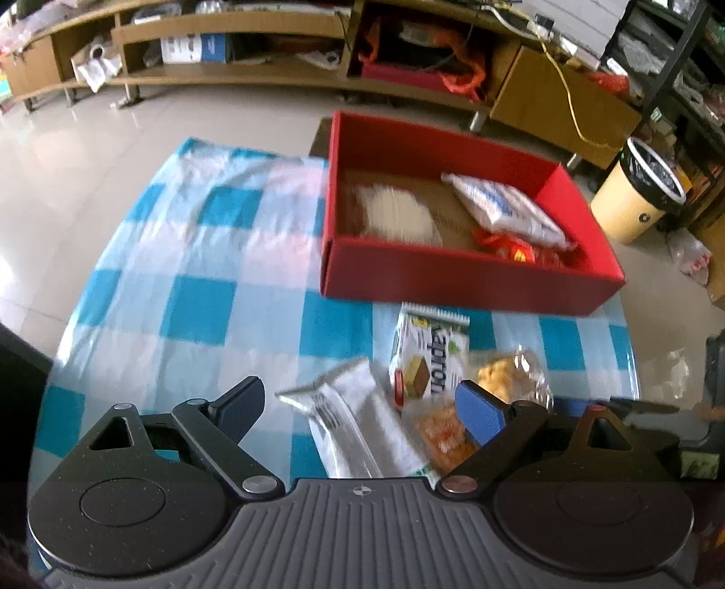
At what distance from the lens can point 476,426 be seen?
0.115 metres

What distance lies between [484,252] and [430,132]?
0.460 feet

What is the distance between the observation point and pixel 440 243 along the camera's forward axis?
251 millimetres

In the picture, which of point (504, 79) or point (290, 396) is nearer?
point (290, 396)

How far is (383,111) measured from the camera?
2.910 feet

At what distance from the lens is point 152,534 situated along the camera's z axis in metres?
0.041

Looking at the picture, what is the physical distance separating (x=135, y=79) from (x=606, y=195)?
148.7cm

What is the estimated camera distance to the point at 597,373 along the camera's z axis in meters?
0.284

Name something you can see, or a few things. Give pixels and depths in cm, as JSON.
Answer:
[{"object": "bagged yellow waffle", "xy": [508, 376], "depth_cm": 21.5}, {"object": "green-white wafer pack", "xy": [431, 358], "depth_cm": 24.2}, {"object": "silver-white pack", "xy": [358, 426], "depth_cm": 19.2}, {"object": "orange snack pack", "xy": [444, 435], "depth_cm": 19.2}, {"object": "blue-and-white checked cloth", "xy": [190, 281], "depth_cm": 25.1}, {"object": "red box", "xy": [462, 277], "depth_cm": 24.6}]

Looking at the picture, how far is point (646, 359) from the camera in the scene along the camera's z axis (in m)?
0.654

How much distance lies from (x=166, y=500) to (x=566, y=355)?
0.335m

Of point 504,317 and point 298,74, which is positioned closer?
point 504,317

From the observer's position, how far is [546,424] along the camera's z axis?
82mm

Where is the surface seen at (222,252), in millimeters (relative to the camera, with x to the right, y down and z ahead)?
(-119, -47, 270)

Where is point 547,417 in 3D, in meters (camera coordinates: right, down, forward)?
(0.053, 0.032, 0.084)

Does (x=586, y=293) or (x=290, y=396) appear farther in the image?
(x=586, y=293)

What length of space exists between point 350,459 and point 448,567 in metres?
0.148

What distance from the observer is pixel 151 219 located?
273 millimetres
